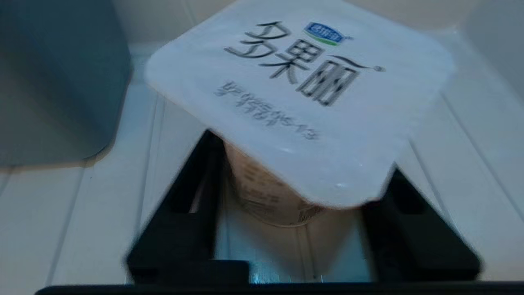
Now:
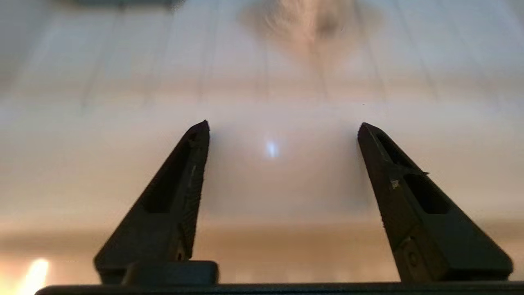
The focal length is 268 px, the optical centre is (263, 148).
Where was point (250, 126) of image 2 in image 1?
out of view
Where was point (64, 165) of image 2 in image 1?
out of view
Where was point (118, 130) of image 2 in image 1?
out of view
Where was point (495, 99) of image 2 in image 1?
out of view
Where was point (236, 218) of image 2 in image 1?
out of view
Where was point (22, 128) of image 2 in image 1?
out of view
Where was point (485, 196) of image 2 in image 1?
out of view
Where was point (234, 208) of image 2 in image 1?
out of view
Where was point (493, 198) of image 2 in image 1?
out of view
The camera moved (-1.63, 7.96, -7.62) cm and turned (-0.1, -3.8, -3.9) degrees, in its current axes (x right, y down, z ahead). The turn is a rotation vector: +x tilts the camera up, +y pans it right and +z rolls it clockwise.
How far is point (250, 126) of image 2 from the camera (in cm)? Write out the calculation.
Match in image 1: out of view, so can't triangulate
Depth by eye ≈ 16.4 cm
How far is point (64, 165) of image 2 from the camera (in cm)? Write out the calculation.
Match in image 1: out of view, so can't triangulate
Depth by eye ≈ 15.4 cm
